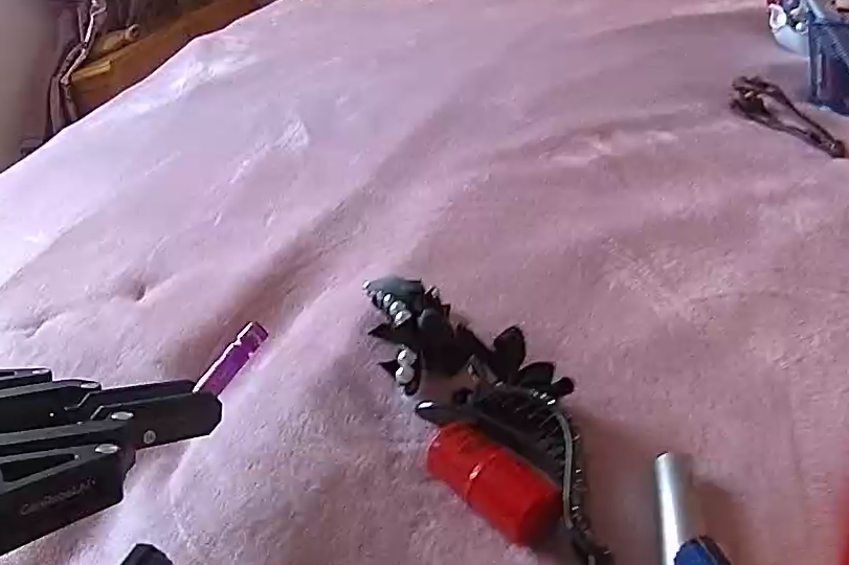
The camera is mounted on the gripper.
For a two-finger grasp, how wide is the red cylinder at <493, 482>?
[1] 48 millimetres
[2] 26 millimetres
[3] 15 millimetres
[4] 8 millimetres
2

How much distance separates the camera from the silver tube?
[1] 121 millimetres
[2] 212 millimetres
2

